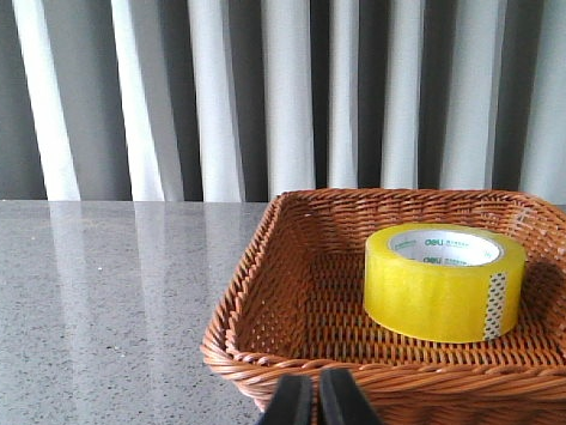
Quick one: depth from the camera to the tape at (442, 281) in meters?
0.371

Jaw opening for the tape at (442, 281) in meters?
0.104

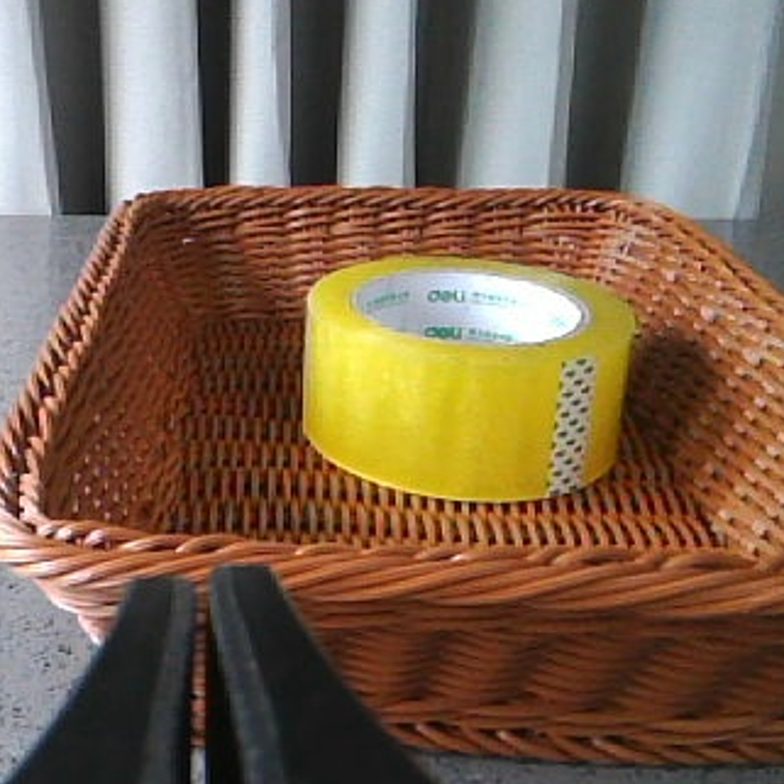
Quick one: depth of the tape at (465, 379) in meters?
0.369

